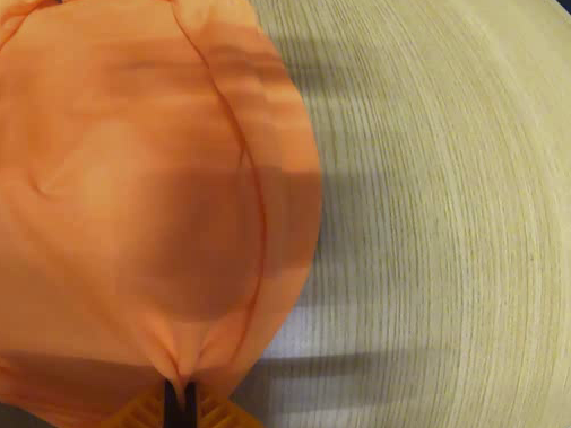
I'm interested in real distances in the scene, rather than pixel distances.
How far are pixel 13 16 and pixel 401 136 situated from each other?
27.7 cm

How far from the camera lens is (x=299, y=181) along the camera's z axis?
0.16 meters

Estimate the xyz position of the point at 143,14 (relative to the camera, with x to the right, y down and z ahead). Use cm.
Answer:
(-7.7, -14.6, 18.3)

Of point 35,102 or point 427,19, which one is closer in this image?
point 35,102

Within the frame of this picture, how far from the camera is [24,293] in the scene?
0.424ft

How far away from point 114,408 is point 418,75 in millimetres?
269

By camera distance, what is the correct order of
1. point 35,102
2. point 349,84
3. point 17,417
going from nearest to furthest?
point 17,417, point 35,102, point 349,84

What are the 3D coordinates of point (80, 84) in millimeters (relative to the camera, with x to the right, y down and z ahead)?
(-103, -83, 161)

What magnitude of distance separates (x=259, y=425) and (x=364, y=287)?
0.278 feet

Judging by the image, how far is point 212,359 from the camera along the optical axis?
5.29 inches

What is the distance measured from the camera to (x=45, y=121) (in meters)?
0.15

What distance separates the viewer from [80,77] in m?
0.16

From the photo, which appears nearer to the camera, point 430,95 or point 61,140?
point 61,140

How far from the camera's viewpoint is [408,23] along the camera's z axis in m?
0.23

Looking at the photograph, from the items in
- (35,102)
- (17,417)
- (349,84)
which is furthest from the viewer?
(349,84)

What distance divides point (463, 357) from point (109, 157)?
0.21 metres

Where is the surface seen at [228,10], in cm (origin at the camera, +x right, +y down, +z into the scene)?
(-2.3, -14.0, 18.7)

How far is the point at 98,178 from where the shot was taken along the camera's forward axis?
14.6 centimetres

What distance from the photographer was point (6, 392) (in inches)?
4.56

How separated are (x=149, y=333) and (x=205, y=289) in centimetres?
3.1

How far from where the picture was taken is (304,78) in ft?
0.64

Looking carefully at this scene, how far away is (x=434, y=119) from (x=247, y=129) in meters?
0.12
